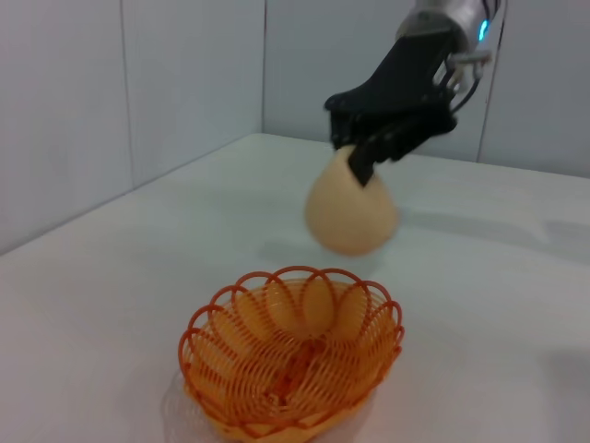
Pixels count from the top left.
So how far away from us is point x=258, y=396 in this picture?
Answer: approx. 33.7cm
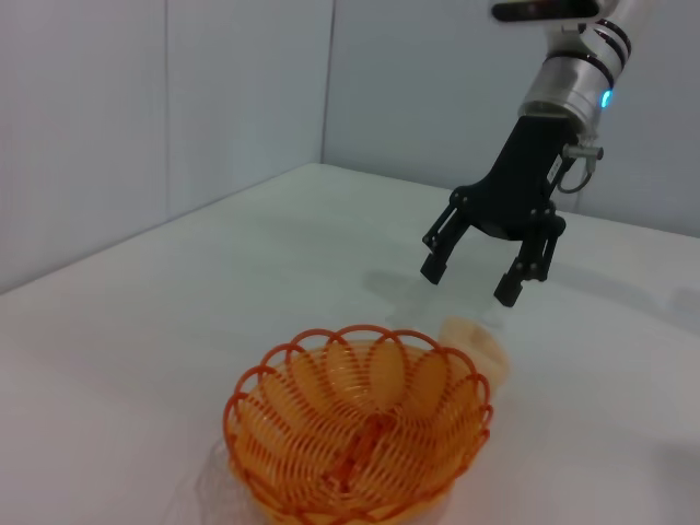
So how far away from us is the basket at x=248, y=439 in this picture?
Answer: approx. 33.3cm
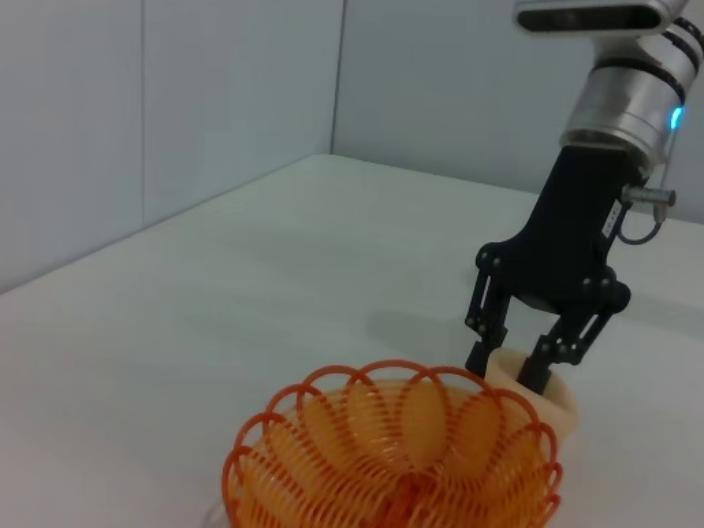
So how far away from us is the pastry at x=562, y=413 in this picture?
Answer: approx. 42.8cm
